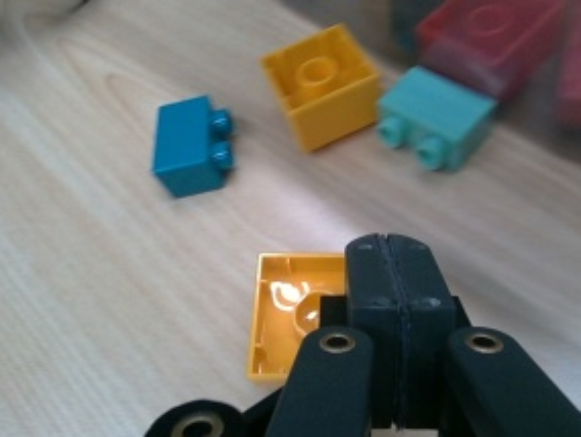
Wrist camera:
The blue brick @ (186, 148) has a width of twenty-six millimetres.
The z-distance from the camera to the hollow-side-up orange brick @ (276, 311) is one hundred eight millimetres.
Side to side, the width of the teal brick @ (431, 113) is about thirty-four millimetres.
